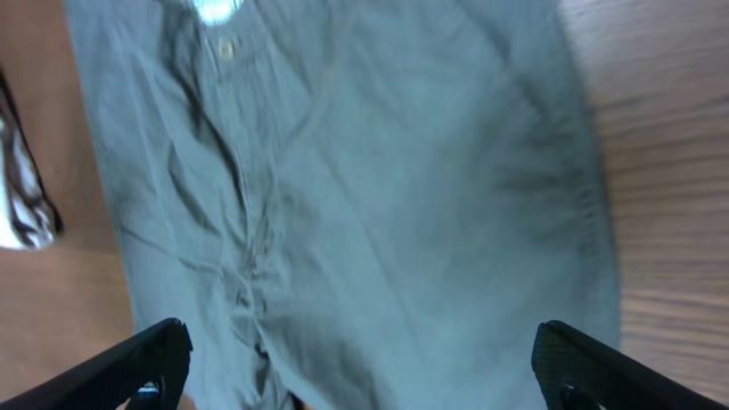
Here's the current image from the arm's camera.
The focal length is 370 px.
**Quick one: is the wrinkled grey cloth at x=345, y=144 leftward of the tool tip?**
Yes.

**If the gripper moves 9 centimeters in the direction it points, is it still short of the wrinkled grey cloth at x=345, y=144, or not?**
Yes.

